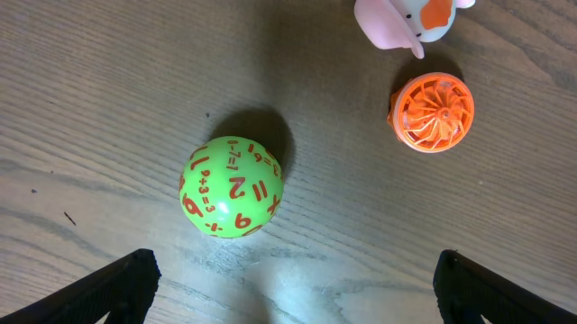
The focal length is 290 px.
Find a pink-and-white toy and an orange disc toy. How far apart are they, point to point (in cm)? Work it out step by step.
Pink-and-white toy: pixel (401, 22), depth ~ 16.1 cm
Orange disc toy: pixel (431, 113), depth ~ 18.6 cm
Difference across the image ~ 5.4 cm
Depth difference = 18.6 - 16.1 = 2.5 cm
Total distance = sqrt(difference across the image**2 + depth difference**2) = sqrt(5.4**2 + 2.5**2) = 6.0 cm
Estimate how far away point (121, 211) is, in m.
0.236
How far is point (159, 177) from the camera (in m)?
0.228
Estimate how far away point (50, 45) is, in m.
0.207
